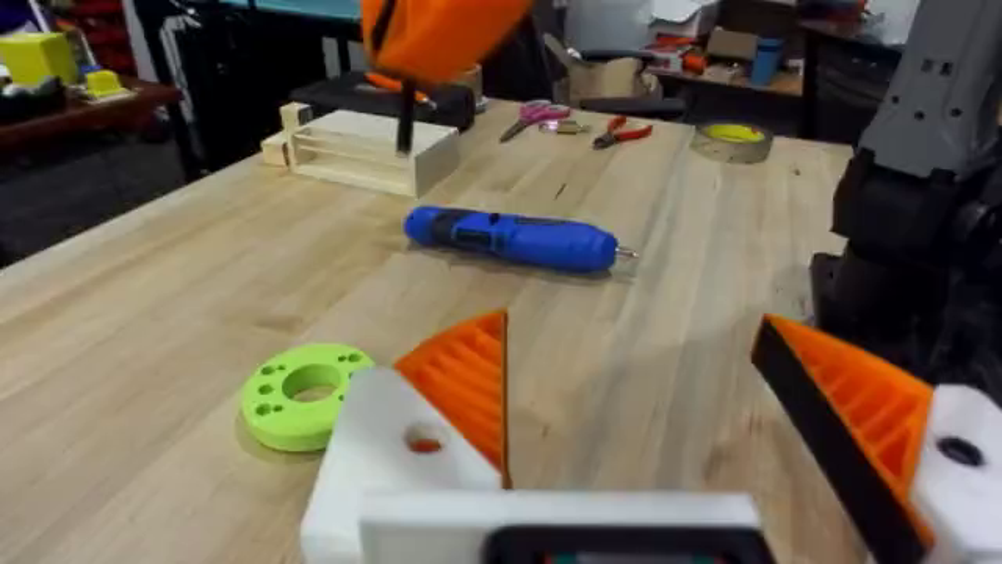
- Is the screwdriver's width under 0.06 metres?
- yes
- what length is the screwdriver
- around 0.230 metres
